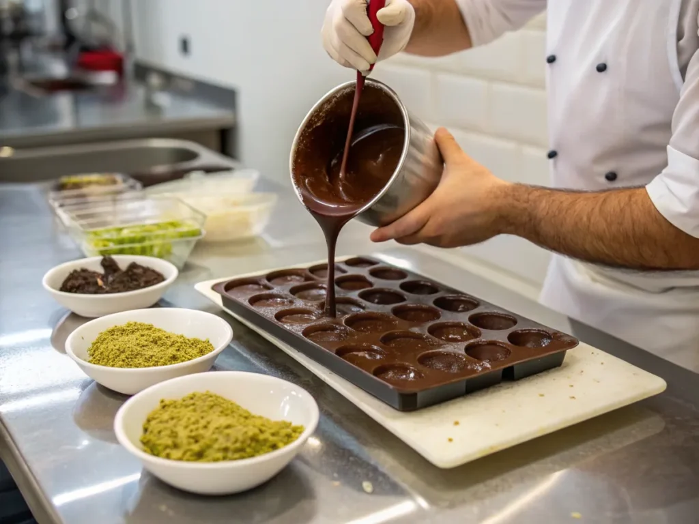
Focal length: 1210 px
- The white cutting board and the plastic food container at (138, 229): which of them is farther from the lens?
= plastic food container
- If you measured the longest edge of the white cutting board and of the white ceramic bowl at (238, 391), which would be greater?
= white cutting board
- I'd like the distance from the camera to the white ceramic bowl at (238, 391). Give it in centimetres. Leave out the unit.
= 102.7
